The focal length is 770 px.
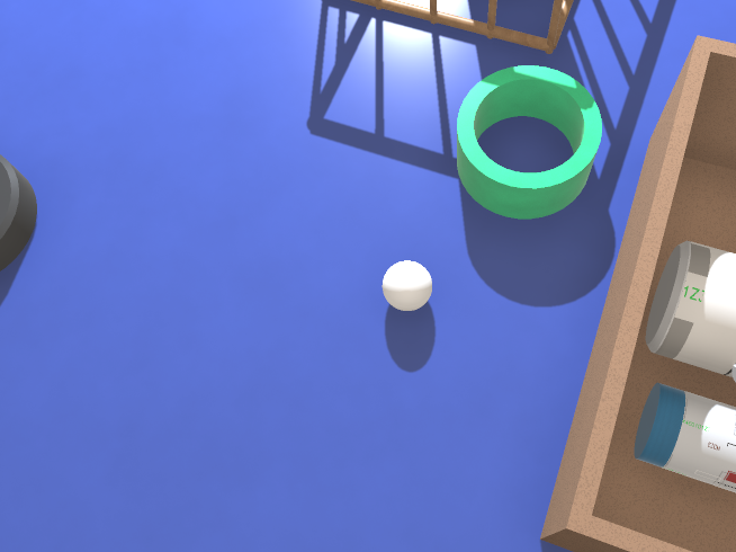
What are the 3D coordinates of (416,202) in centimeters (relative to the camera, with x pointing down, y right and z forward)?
(-5.5, 3.7, 57.3)

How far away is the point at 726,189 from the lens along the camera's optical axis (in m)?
0.548

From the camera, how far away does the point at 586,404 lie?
44.5cm

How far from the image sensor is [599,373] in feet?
1.414

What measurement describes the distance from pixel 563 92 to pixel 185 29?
0.325 metres

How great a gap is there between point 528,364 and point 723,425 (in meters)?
0.126

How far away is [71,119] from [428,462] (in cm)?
39.8

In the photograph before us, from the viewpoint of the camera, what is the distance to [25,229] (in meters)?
0.583

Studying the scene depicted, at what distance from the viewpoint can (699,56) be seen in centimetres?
45.5

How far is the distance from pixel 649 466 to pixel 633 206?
178 millimetres

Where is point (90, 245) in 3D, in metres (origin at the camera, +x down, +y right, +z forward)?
(-0.024, -0.211, 0.587)

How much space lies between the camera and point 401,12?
63.1 centimetres

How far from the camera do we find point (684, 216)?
54.4 cm

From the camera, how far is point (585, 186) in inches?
22.17

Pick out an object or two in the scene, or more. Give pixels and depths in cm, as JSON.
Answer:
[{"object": "ball", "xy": [407, 285], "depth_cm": 51.4}]
